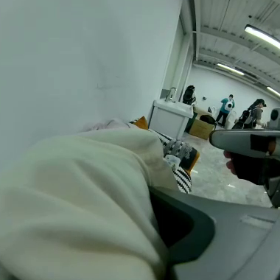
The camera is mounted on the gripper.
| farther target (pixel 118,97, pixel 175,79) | Pixel 175,79 |
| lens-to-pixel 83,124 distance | 20.2 in |
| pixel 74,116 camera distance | 17.5 in |
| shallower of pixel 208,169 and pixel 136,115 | Pixel 136,115 |
